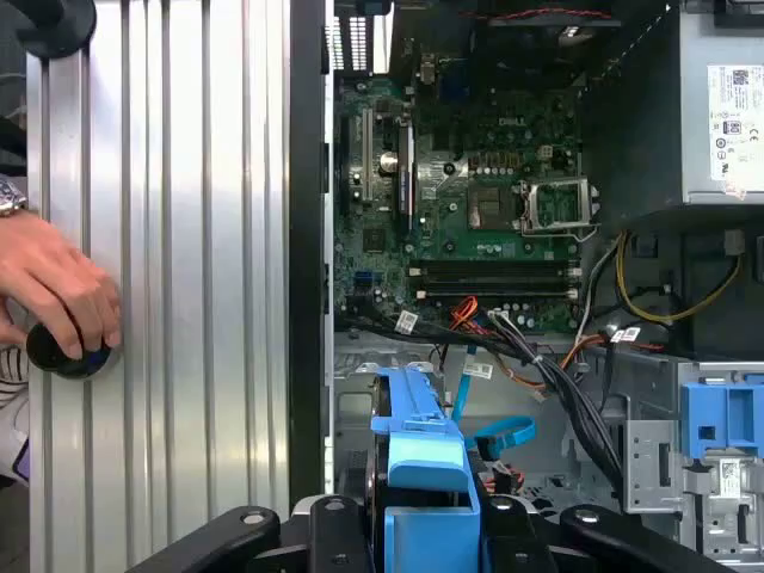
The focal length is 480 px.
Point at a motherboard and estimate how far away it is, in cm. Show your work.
Location: (462, 197)
Endpoints: (454, 305), (468, 96)
Apparent size = sqrt((468 - 454)^2 + (305 - 96)^2) = 209 px
Physical size: about 20.2 cm
Distance = focal length * physical size / apparent size = 480 * 20.2 / 209 = 46.4 cm
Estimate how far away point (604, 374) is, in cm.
38.0
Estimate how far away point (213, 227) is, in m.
0.465
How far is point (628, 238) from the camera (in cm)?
44.3
